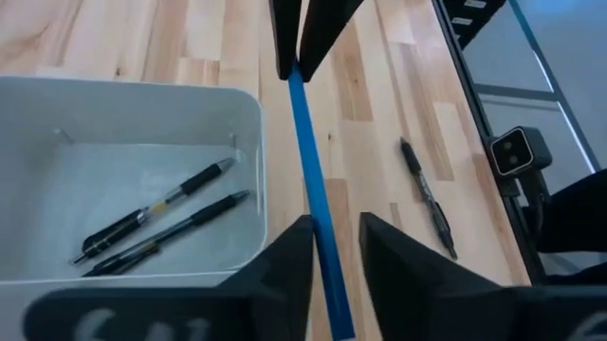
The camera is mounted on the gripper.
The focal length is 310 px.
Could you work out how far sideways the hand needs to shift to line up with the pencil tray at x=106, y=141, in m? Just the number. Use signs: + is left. 0.195
